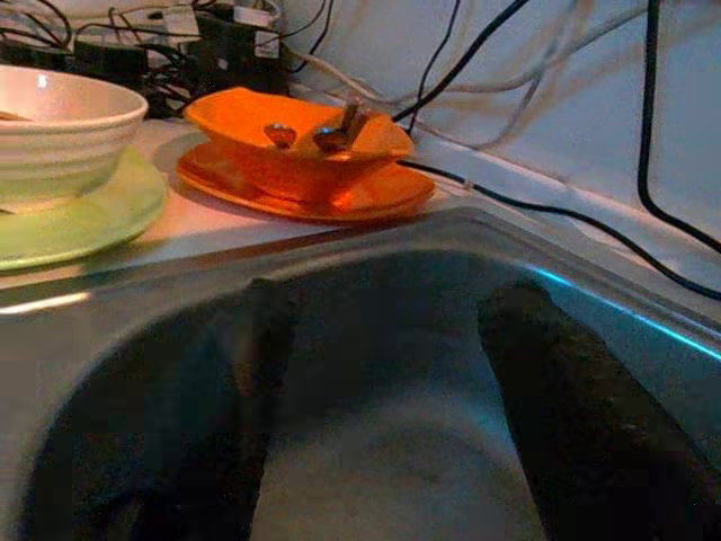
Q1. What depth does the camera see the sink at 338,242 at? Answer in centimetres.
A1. 32.7 cm.

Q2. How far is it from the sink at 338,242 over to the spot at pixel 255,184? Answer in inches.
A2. 3.3 in.

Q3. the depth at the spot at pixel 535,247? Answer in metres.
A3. 0.379 m.

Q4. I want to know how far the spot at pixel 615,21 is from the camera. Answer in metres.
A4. 0.350 m.

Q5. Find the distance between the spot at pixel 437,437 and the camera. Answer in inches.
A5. 15.3 in.

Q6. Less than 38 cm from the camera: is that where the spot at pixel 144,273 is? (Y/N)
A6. Y.

